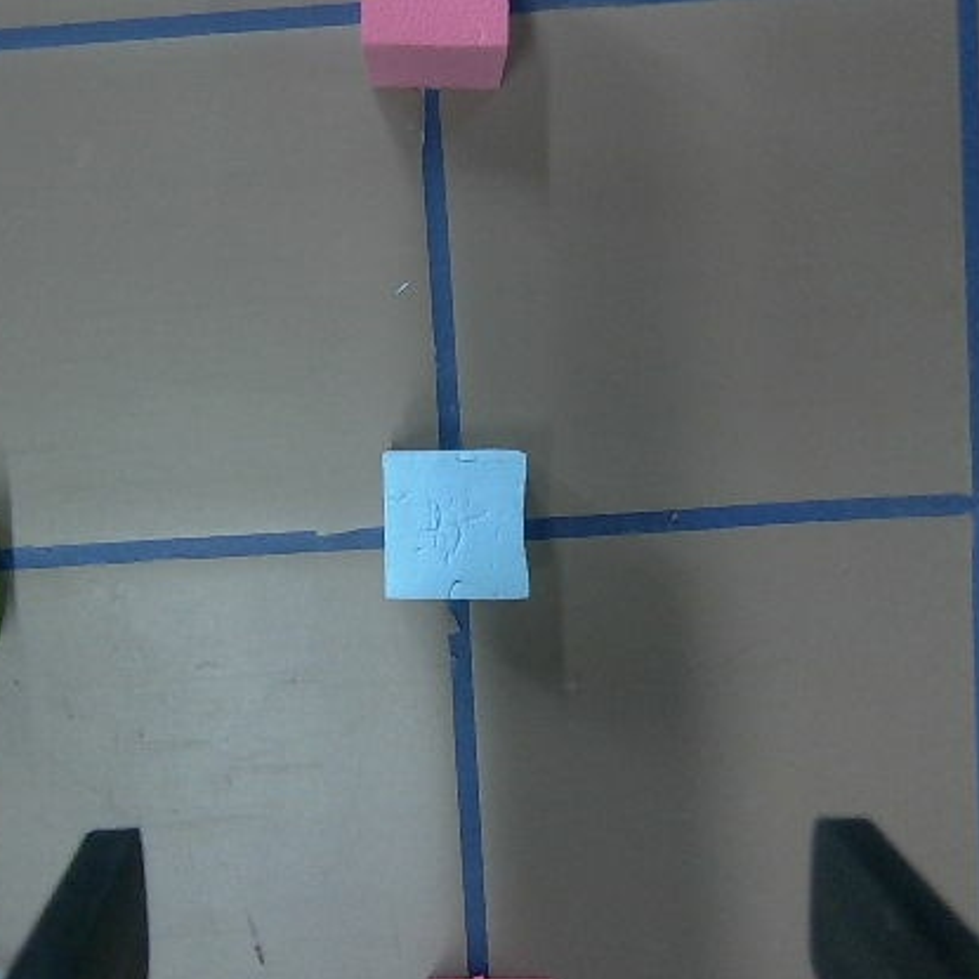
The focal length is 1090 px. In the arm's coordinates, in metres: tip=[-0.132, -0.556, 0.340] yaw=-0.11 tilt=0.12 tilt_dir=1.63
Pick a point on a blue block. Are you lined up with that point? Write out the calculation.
Blue block: at (456, 503)
Spot straight below the gripper: (437, 595)
Offset right in the image ≈ 0.009 m
Offset up in the image ≈ 0.037 m
Image right, in the arm's axes = (cos(yaw), sin(yaw)) = (cos(-0.11), sin(-0.11)) = (0.994, -0.110)
Image up, in the arm's axes = (-sin(yaw), cos(yaw)) = (0.110, 0.994)
Move = offset right × image right + offset up × image up = 0.009 × (0.994, -0.110) + 0.037 × (0.110, 0.994) = (0.013, 0.036) m
Target = tip + move = (-0.132, -0.556) + (0.013, 0.036) = (-0.119, -0.520) m
Distance to move = √(0.013² + 0.036²) = 0.038 m
Lined up (within 0.02 m)? 0.038 ≥ 0.02, so no
